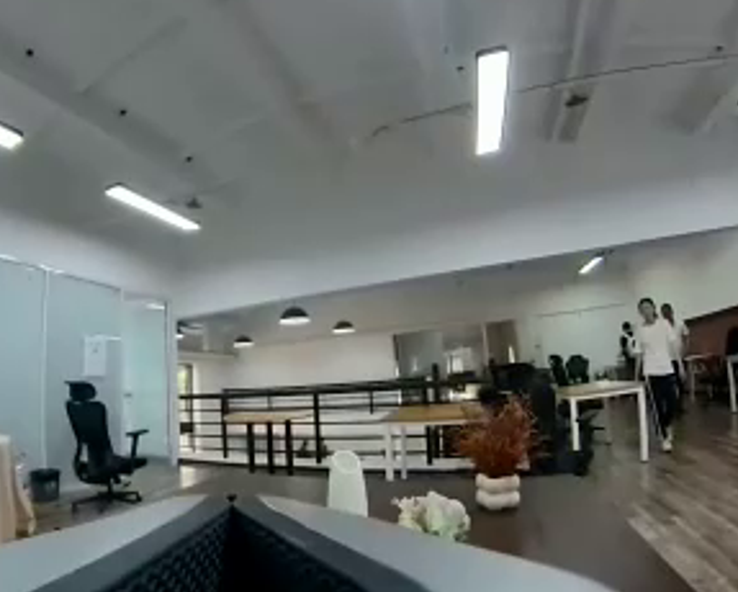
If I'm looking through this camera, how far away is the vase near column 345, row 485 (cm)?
67 cm
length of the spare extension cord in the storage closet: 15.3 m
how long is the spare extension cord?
the spare extension cord is 15.3 m long.
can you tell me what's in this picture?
it's an open office with desks, black chairs, a dark railing, some decorative plants up close and a few people over on the right.
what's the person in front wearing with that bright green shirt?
the shirt is white, not green, and it's worn with dark pants
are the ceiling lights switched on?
yes, they're on
